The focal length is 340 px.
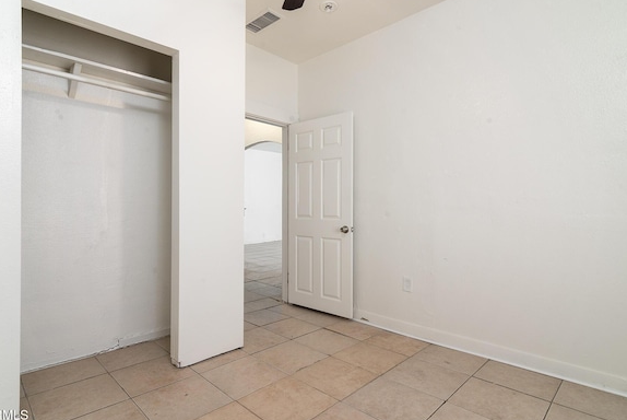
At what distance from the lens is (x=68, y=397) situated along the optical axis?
1.97 metres

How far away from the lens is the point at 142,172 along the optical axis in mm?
2797

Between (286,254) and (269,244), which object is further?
(269,244)

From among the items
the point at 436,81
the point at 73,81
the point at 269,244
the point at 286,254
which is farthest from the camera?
the point at 269,244

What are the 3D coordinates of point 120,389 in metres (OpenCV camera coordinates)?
(-1.21, 1.12, 2.08)

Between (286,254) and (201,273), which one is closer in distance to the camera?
(201,273)

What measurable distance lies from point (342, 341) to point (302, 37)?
2.97 meters

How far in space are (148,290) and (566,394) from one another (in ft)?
10.2

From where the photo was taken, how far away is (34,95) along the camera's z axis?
2.23 meters

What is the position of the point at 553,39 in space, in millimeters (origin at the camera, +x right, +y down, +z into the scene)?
(1680, -1196, 2412)

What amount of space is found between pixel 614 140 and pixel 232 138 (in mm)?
2608

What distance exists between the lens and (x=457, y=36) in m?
2.83

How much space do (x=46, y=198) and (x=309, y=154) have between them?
8.00 ft

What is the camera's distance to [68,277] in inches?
95.4

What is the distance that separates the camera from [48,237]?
232cm

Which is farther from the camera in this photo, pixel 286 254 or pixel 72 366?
pixel 286 254

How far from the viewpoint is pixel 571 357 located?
93.6 inches

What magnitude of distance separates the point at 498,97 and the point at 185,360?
3.07 meters

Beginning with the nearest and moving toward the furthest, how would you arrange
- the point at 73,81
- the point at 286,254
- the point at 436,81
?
the point at 73,81 → the point at 436,81 → the point at 286,254

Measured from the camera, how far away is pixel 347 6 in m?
2.89

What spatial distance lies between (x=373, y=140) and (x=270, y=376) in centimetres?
232

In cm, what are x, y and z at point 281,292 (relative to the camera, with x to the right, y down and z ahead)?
(-44, 111, 455)

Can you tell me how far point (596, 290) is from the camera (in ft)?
7.53
